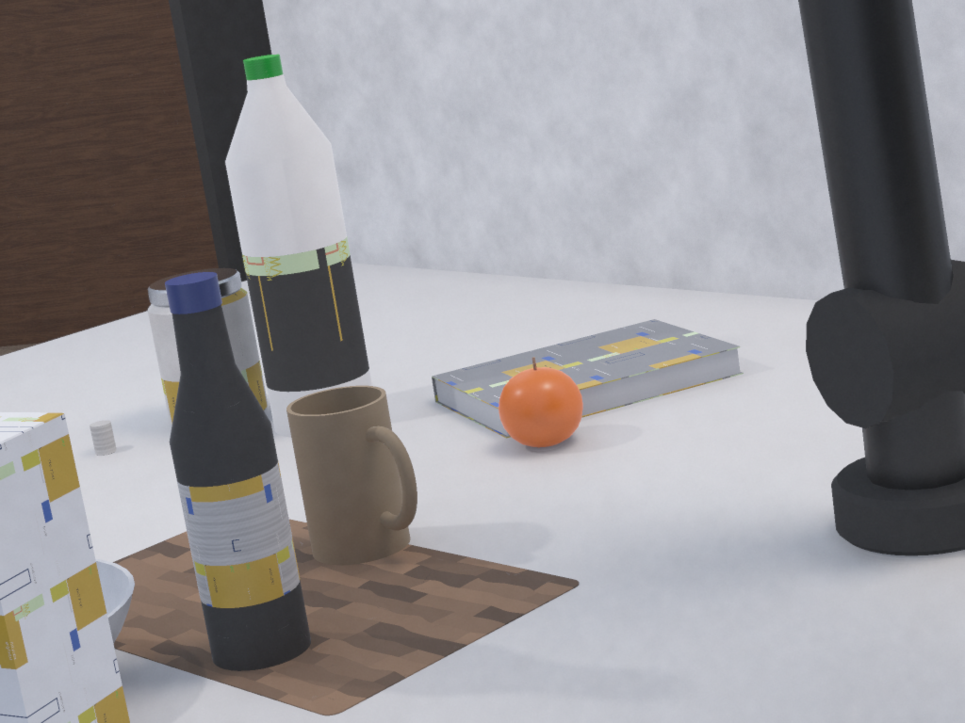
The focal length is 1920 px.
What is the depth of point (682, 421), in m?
1.481
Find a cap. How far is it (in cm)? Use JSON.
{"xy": [103, 438], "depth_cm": 163.0}
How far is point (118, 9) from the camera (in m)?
4.892
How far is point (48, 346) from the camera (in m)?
2.097
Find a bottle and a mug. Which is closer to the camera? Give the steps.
Bottle: pixel (231, 492), depth ≈ 109.9 cm
Mug: pixel (351, 474), depth ≈ 126.1 cm
Comparison: 109.9 < 126.1
Closer: bottle
